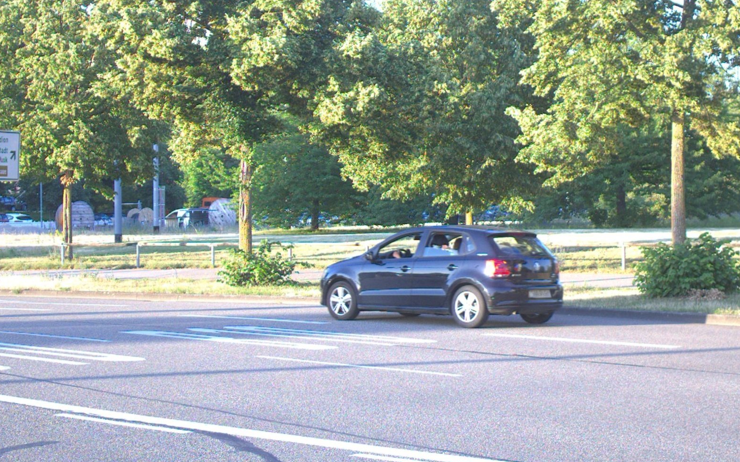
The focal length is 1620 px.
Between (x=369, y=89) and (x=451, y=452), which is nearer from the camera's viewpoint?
(x=451, y=452)

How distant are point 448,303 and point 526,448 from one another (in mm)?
12031

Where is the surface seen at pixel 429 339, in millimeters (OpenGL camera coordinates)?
(753, -1353, -20357)

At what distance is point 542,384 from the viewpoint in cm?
1485

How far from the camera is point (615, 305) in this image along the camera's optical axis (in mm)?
25917

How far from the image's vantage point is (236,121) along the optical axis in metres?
33.6

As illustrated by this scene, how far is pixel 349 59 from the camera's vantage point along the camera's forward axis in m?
32.4

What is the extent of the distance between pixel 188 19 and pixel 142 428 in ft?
73.8

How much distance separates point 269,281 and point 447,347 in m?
14.5

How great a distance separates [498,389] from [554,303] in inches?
300

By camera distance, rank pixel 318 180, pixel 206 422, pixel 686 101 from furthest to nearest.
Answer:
pixel 318 180, pixel 686 101, pixel 206 422

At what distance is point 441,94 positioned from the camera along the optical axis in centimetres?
3309

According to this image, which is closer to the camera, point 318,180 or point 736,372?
point 736,372

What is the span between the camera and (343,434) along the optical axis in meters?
11.3

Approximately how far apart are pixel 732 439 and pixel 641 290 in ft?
61.9

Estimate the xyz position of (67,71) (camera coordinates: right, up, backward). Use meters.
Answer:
(-8.20, 4.31, -43.80)

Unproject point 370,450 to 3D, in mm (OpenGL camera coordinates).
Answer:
(5, -1423, -10541)

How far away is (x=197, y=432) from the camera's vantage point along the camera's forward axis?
1132 centimetres

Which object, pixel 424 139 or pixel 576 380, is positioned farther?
pixel 424 139

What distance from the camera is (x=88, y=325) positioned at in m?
22.8

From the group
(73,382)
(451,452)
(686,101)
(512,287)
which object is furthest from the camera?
(686,101)

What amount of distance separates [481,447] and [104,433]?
2.64 m

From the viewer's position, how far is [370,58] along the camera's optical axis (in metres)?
31.9
